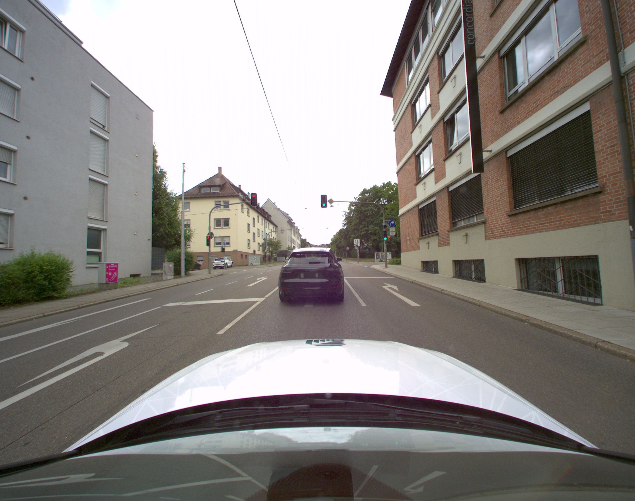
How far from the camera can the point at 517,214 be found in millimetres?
7899

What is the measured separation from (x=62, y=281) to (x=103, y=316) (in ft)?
16.3

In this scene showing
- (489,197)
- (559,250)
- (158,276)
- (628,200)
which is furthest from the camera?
(158,276)

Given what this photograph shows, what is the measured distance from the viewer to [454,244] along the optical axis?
11671mm

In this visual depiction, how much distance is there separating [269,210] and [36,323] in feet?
213

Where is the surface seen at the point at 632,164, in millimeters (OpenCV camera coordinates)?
(6419, -1738, 4917)

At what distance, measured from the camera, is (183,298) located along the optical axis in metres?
8.87

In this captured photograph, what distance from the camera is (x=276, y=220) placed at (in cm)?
6916

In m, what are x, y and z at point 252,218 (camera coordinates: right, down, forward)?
(-13.37, -5.86, 45.86)

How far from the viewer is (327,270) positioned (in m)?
6.68

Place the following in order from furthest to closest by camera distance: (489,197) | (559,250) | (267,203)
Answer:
(267,203)
(489,197)
(559,250)

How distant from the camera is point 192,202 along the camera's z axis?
1497 inches

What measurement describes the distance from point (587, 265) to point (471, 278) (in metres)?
4.94

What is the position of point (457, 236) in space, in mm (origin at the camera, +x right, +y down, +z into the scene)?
(6490, -607, 11406)

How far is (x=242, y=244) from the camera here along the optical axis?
39.4m

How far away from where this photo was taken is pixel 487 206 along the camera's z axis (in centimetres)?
932

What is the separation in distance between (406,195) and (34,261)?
20.0 metres

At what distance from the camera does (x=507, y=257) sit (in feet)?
27.3

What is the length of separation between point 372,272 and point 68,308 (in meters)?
15.1

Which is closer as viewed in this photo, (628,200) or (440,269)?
(628,200)

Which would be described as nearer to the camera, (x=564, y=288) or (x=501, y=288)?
(x=564, y=288)

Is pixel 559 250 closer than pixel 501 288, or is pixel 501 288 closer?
pixel 559 250

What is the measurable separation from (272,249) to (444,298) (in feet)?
156
